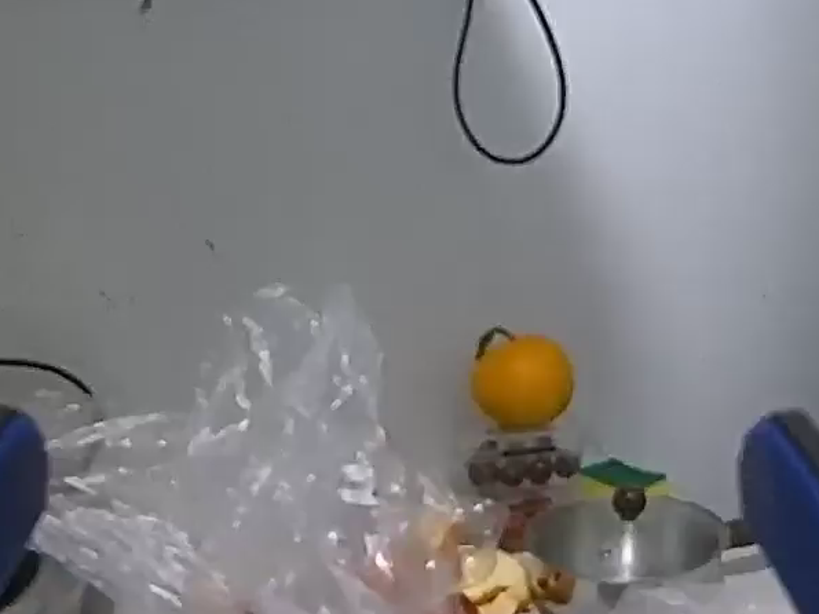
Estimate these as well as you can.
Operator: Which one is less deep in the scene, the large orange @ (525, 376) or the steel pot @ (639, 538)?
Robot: the steel pot
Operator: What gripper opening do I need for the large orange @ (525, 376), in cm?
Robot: 10 cm
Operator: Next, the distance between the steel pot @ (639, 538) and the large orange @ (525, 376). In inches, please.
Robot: 7 in
